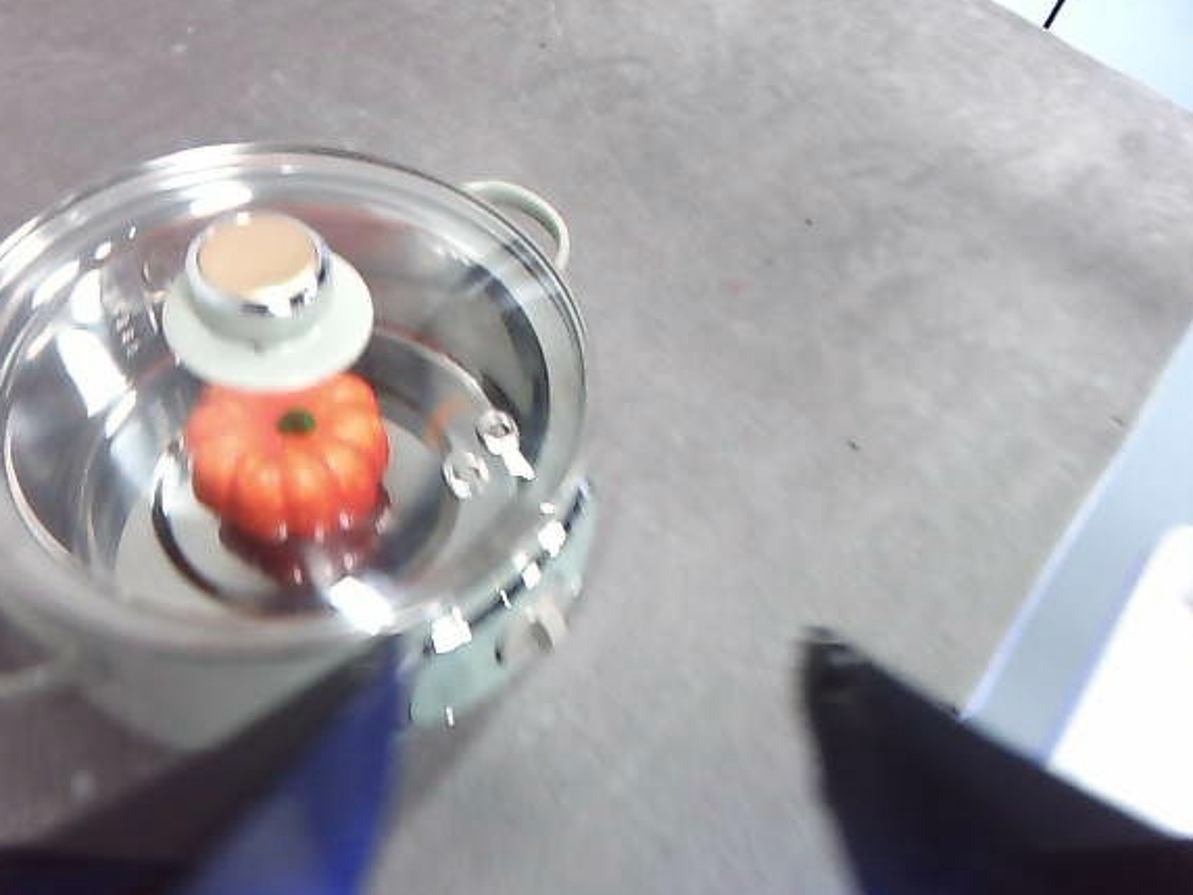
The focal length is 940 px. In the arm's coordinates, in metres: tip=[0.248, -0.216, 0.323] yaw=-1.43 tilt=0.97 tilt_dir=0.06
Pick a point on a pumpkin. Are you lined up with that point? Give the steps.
Pumpkin: pixel (290, 460)
Where the gripper would land if lowered straight down: below the image
Error right in the image ≈ -0.104 m
Error up in the image ≈ 0.169 m
Image right, in the arm's axes = (cos(yaw), sin(yaw)) = (cos(-1.43), sin(-1.43)) = (0.140, -0.990)
Image up, in the arm's axes = (-sin(yaw), cos(yaw)) = (0.990, 0.140)
Move = error right · image right + error up · image up = -0.104 · (0.140, -0.990) + 0.169 · (0.990, 0.140) = (0.153, 0.127) m
Goal = tip + move = (0.248, -0.216) + (0.153, 0.127) = (0.401, -0.089) m
Length of the move = √(0.153² + 0.127²) = 0.199 m
Lined up (within 0.02 m)? 0.199 ≥ 0.02, so no
